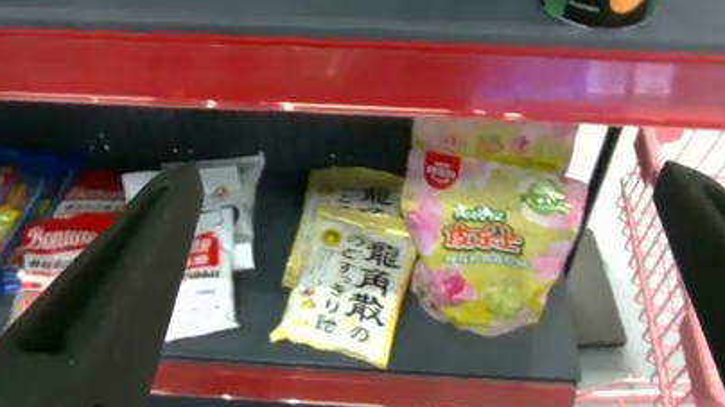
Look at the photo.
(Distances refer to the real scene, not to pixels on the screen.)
Straight-line distance, the point at column 501, row 337 to the point at column 227, row 314?
Answer: 30.9 cm.
Find which of the point at column 0, row 36 and the point at column 212, row 278 lies farther from the camera.
Answer: The point at column 212, row 278.
What's the straight distance from the point at column 695, row 94 over to the point at column 318, row 293?
Answer: 45.2 cm.
Looking at this photo, is the point at column 227, row 314 farther from the camera than the point at column 695, row 94?
Answer: Yes.
Guess how far the point at column 318, row 293 is from the lens.
Answer: 66.7 cm.
In this picture, how far from the camera is the point at column 201, row 81?
Answer: 33.2 cm.
How far away does the point at column 501, row 337 sit from the point where this was shot?
Answer: 64.9 cm.
